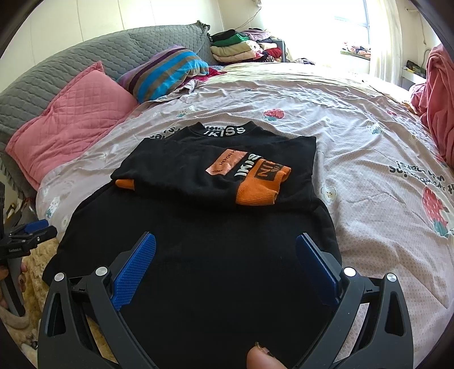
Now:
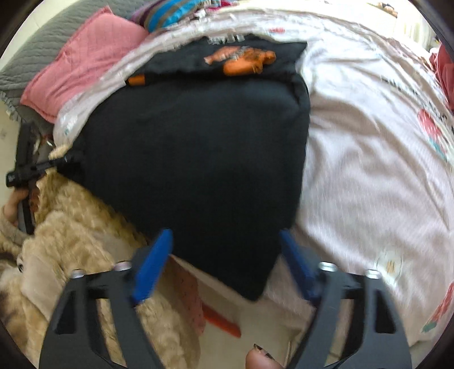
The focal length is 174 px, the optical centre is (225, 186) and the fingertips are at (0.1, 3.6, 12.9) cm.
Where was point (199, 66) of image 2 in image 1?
[202, 186]
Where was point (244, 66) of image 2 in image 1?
[260, 196]
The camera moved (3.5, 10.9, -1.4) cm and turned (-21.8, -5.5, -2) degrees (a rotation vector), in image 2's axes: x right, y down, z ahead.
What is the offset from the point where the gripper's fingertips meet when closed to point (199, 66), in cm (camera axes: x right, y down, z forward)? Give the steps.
Match in image 1: (202, 186)
Lens distortion: too large to triangulate
Depth ≈ 23.1 cm
Right of the camera ≈ -4.2 cm
Down from the camera ≈ -19.3 cm
Offset = (right, down, depth) - fingertips = (-4.2, -19.3, 23.1) - (0.1, 3.6, 12.9) = (-4.3, -22.9, 10.2) cm
If I closed now, would that point be between the fingertips? no
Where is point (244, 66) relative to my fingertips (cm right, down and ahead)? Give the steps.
Match in image 1: (260, 196)
Lens distortion: too large to triangulate
Depth ≈ 20.7 cm
Right of the camera ≈ 2.7 cm
Down from the camera ≈ -17.3 cm
Offset = (right, down, depth) - fingertips = (2.7, -17.3, 20.7) - (0.1, 3.6, 12.9) = (2.6, -20.9, 7.8) cm
If I closed now, would that point be between the fingertips? no
